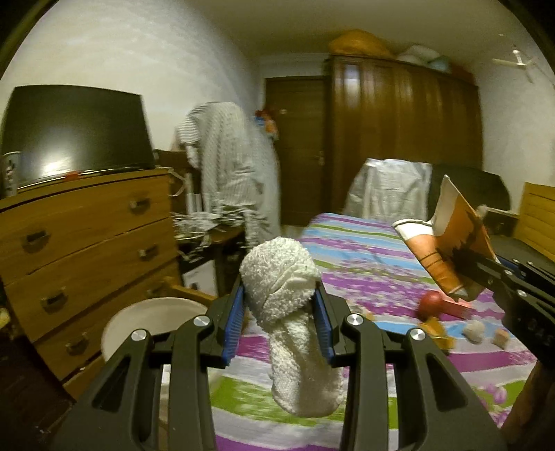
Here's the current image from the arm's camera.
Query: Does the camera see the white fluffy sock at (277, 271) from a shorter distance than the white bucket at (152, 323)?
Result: Yes.
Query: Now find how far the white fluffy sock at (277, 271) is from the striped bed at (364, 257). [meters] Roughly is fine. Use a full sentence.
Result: The estimated distance from the white fluffy sock at (277, 271) to the striped bed at (364, 257) is 0.7 m.
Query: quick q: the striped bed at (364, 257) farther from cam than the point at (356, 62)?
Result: No.
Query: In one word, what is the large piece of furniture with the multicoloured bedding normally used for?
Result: Sleeping
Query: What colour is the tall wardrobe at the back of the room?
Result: Brown
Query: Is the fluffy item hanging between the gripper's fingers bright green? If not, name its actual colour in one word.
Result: White
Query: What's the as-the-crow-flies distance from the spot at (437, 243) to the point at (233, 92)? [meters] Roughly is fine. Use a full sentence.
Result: The point at (233, 92) lies at a distance from the spot at (437, 243) of about 2.4 m.
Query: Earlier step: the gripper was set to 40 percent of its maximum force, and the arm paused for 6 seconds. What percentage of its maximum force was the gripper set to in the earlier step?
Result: The gripper was set to 40 percent of its maximum force.
